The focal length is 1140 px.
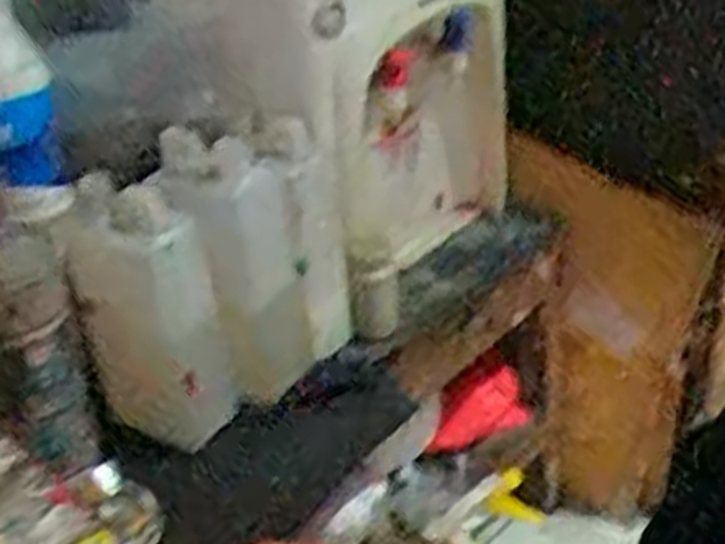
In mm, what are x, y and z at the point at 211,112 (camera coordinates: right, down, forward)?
(-115, -122, 860)

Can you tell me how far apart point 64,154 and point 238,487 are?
0.30m

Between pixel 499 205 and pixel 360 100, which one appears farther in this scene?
pixel 499 205

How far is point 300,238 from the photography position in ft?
2.91

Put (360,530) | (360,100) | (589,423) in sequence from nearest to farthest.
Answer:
(360,100) → (360,530) → (589,423)

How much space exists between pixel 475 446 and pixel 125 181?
506mm

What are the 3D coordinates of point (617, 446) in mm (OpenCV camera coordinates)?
(271, 185, 1227)

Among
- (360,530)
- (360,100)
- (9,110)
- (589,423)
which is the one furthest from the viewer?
(589,423)

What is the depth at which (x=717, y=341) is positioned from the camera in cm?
113.8

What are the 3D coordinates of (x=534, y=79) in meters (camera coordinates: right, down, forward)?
(0.162, -0.182, 1.092)

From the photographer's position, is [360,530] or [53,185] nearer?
[53,185]

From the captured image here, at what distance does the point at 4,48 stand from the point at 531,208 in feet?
1.76

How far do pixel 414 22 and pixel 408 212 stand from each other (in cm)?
20.5

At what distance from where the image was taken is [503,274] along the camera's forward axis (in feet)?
3.56

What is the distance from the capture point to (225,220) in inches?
32.17

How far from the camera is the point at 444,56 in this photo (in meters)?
0.98

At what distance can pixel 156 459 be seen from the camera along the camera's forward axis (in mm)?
854

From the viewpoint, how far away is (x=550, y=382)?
47.08 inches

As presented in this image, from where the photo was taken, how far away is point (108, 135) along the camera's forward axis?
964 mm

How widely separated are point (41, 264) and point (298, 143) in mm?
213

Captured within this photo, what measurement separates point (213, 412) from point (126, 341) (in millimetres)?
105

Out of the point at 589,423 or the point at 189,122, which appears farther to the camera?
the point at 589,423

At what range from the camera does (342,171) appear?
942mm
